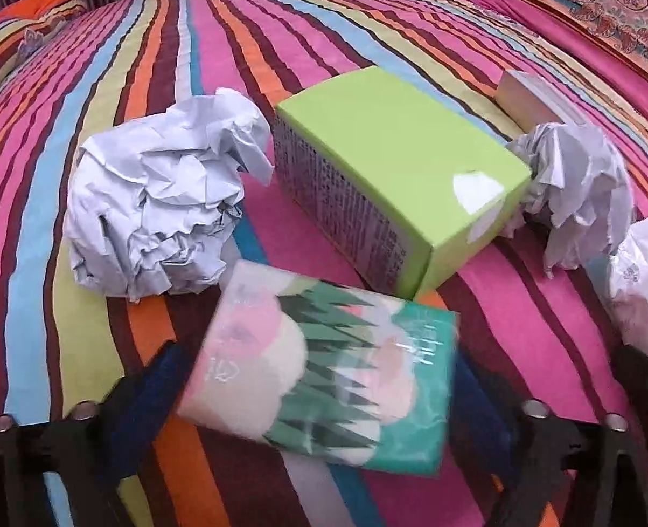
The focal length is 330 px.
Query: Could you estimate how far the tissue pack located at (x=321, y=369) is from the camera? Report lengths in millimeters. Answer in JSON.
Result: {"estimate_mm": 80}
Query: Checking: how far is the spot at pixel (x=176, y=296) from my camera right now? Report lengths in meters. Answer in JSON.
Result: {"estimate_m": 0.12}
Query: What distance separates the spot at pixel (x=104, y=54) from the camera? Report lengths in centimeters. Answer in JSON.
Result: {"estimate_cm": 28}
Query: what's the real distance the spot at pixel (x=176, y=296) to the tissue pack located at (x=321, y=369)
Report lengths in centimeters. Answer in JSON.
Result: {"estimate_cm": 7}
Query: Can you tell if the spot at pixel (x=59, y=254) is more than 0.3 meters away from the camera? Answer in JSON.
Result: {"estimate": false}
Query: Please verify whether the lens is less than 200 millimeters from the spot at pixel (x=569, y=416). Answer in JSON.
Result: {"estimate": true}
